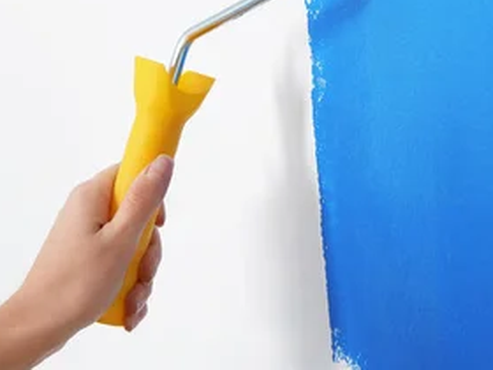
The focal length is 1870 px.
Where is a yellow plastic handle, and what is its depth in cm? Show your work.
Position in the image: (152, 145)
Endpoints: (110, 325), (166, 71)
Apparent size = √((166 - 110)² + (325 - 71)²) = 260 px
True size ≈ 16.9 cm
Depth = focal length × true size / apparent size = 1870 × 16.9 / 260 = 121.5 cm
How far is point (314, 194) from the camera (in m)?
1.34
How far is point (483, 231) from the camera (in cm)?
120.1
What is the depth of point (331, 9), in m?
1.28
